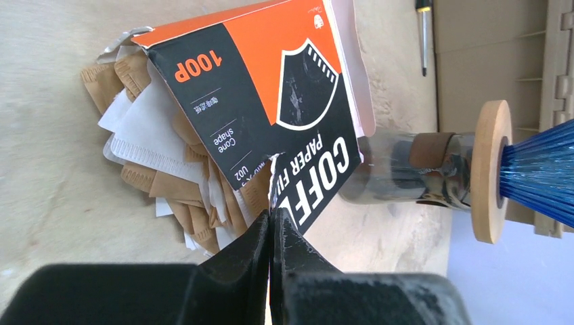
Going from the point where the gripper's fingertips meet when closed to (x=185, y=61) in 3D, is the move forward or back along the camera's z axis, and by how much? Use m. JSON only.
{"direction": "back", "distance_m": 0.029}

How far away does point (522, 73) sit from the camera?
0.434 metres

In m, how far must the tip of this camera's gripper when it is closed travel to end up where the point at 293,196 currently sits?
0.029

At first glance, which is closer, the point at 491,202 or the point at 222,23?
the point at 222,23

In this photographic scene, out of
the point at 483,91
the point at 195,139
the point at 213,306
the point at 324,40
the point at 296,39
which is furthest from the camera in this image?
the point at 483,91

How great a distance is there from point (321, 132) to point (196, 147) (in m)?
0.086

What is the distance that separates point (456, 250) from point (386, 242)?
430 mm

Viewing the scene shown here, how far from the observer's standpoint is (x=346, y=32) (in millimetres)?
302

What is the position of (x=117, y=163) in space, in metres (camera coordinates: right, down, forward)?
(-0.095, -0.001, 0.157)

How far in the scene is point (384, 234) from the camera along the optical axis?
1.357ft

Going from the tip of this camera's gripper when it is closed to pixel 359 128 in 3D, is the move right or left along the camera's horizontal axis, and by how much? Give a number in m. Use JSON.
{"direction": "right", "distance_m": 0.071}

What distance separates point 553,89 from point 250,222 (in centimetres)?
48.7

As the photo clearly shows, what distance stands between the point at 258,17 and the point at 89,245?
0.148m

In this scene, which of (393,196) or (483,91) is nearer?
(393,196)

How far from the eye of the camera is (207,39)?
128 millimetres

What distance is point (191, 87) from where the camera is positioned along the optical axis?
0.121 m

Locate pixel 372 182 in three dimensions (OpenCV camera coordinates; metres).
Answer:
(0.084, 0.018, 0.301)

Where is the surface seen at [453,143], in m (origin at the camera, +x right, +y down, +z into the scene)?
(0.139, -0.018, 0.248)

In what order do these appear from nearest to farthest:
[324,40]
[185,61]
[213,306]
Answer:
[213,306]
[185,61]
[324,40]

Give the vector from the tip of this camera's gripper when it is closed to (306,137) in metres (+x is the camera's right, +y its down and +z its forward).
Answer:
(0.017, -0.042, 0.034)

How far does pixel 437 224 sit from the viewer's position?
1.975ft

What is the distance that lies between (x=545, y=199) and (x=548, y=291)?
0.588 metres

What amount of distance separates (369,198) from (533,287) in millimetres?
588

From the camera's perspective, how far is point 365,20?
339 millimetres

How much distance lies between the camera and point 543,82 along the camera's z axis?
1.356ft

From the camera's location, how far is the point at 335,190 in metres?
0.216
